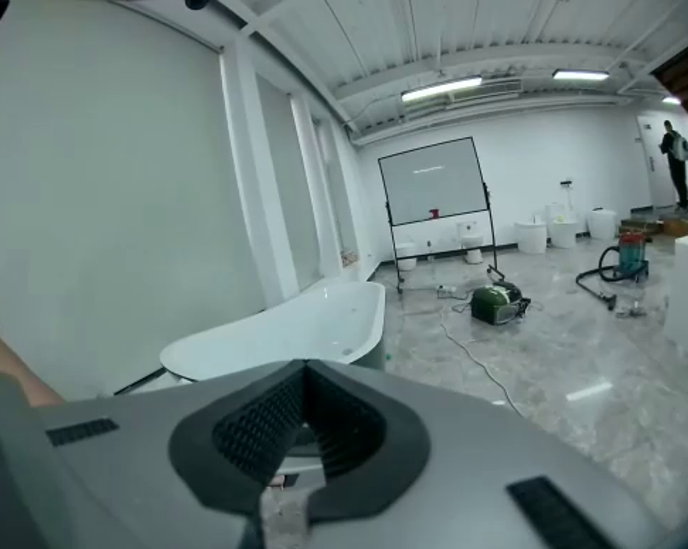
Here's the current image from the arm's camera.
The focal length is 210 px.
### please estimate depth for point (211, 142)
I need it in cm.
104.0 centimeters

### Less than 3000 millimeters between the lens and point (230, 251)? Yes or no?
yes

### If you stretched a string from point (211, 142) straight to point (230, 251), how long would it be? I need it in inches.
28.9 inches

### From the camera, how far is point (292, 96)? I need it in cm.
194.7 centimeters

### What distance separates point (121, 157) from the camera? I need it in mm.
552 millimeters

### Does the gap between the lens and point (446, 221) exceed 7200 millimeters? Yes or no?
no

